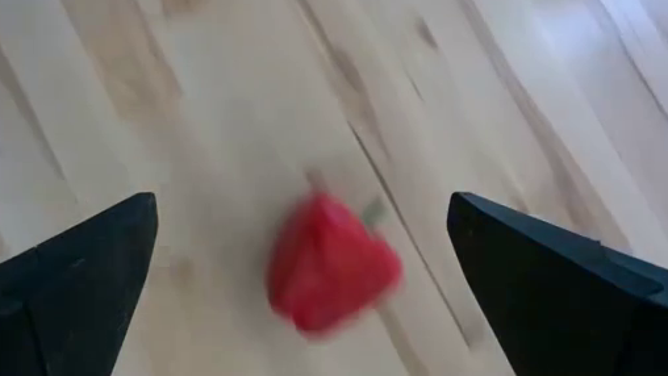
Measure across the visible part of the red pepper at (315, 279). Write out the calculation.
Real span ≈ 6.5 cm
Endpoints: (283, 316), (363, 226)
Apparent span = √((363 − 283)² + (316 − 226)²) = 120 px
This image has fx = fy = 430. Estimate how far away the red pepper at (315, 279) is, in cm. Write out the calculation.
Distance = focal length × real span ÷ apparent span = 430 × 6.5 ÷ 120 = 23.3 cm
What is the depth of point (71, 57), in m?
0.268
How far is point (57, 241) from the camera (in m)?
0.078
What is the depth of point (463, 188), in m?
0.296
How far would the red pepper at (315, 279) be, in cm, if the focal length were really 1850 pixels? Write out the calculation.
Distance = focal length × real span ÷ apparent span = 1850 × 6.5 ÷ 120 = 100.2 cm
